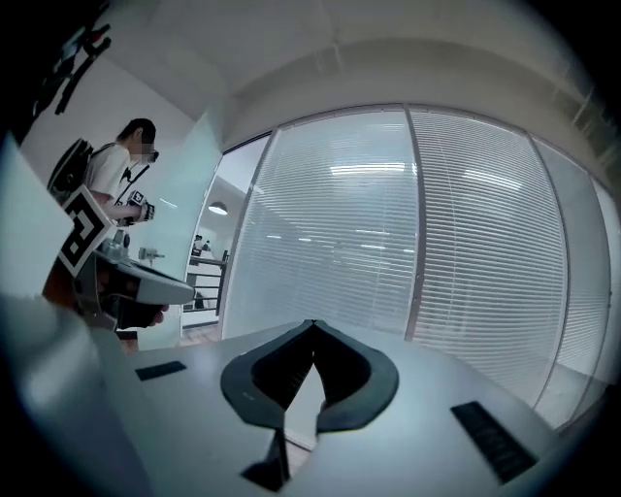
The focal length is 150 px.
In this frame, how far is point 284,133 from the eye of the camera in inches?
46.17

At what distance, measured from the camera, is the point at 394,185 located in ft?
2.110

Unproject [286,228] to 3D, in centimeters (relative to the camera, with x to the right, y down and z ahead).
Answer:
(-14.0, -10.0, 82.2)

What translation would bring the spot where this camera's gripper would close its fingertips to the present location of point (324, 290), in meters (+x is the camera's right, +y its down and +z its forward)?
(0.066, 0.147, 0.537)

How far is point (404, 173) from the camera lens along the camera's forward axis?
0.638m

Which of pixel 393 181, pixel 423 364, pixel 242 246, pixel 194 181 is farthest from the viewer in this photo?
pixel 194 181

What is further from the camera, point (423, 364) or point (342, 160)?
point (342, 160)

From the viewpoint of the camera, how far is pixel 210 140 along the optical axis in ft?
4.343

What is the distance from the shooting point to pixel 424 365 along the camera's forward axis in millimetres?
381

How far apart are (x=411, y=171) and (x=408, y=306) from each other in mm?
650

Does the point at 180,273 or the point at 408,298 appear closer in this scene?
the point at 408,298

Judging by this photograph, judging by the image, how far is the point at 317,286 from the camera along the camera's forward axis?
0.660 m

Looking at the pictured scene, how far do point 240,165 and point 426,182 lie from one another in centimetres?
179.1

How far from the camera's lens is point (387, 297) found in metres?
0.532

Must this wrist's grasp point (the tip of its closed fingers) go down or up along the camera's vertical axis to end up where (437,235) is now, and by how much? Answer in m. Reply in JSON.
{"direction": "up", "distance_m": 0.098}

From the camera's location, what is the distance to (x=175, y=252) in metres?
1.169

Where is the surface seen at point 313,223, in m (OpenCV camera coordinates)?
(0.013, -0.118, 0.761)

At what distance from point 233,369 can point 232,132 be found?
232.2cm

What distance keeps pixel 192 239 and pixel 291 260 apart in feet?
4.236

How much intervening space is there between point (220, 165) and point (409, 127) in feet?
6.365

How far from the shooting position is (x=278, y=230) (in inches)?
33.09

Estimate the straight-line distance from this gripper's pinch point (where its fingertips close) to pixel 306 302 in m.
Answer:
0.592

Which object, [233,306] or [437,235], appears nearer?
[437,235]

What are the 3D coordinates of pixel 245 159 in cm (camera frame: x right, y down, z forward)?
(-77.5, -101.1, 148.6)

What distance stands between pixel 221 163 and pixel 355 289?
198.2 cm

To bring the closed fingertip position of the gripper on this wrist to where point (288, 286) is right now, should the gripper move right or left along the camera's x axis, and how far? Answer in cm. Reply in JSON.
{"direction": "left", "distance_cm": 10.7}

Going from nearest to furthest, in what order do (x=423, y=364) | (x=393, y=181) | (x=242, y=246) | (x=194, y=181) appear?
(x=423, y=364), (x=393, y=181), (x=242, y=246), (x=194, y=181)
